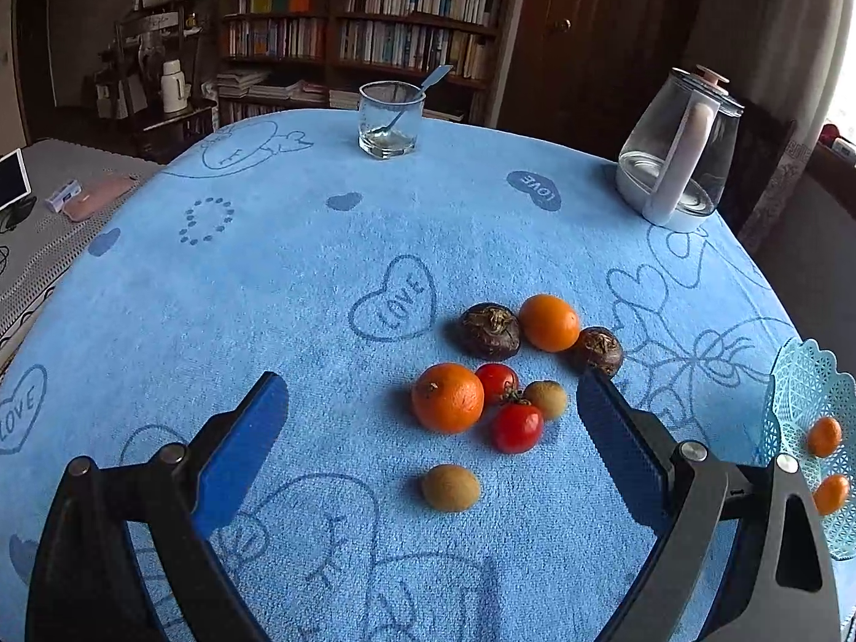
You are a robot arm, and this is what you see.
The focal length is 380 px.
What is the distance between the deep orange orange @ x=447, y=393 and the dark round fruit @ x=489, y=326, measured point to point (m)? About 0.06 metres
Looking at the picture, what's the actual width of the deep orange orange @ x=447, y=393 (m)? About 0.04 metres
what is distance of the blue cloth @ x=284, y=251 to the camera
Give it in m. About 0.28 metres
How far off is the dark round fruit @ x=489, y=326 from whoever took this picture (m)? About 0.23 metres
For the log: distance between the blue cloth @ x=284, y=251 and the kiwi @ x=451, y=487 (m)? About 0.21 metres
